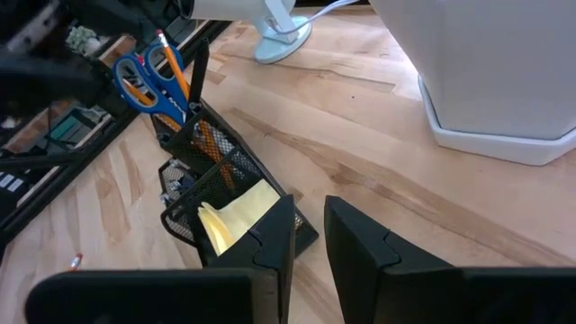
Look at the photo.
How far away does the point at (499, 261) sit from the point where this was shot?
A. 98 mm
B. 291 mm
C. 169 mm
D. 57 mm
C
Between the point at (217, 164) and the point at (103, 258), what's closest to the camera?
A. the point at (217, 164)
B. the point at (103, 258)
A
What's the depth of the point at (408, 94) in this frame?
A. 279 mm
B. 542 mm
A
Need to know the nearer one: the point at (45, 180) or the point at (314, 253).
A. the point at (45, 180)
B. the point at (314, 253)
B
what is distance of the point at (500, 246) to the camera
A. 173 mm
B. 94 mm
A
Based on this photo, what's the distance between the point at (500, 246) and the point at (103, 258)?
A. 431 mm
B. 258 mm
A
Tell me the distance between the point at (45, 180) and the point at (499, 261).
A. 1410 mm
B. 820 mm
B
